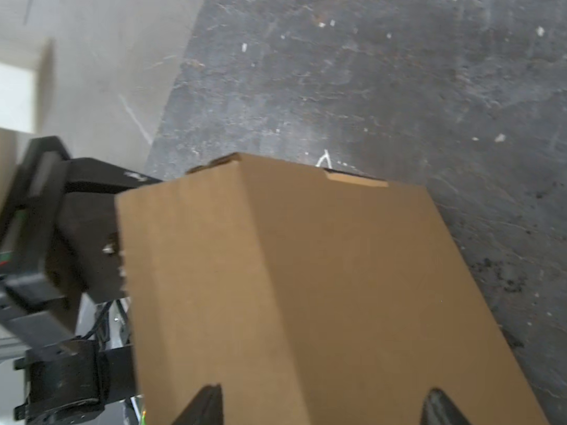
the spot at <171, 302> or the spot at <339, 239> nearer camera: the spot at <171, 302>
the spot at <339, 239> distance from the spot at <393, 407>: 6.6 centimetres
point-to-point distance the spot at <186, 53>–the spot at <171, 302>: 50.9 centimetres
